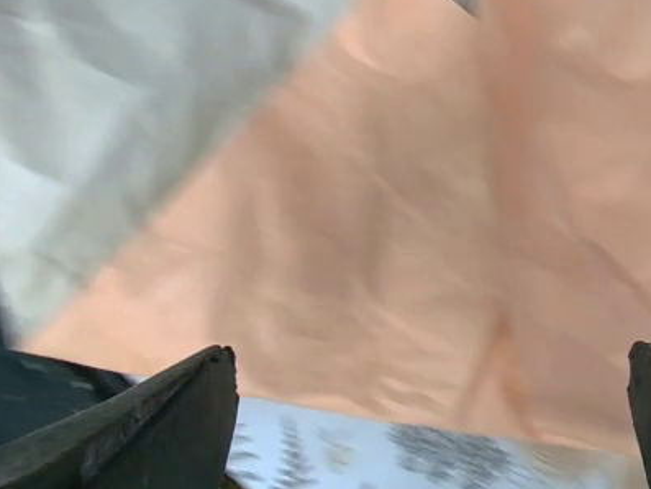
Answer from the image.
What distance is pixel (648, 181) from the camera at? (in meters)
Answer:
That's 0.223 meters.
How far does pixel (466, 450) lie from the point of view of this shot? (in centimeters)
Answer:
It's about 28.2 centimeters away.
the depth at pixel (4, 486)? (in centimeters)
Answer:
About 8.2 centimeters.
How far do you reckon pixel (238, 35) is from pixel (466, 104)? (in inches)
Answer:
About 3.7 inches.
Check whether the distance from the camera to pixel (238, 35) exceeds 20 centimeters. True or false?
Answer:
true
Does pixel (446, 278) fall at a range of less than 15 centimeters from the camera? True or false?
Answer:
false
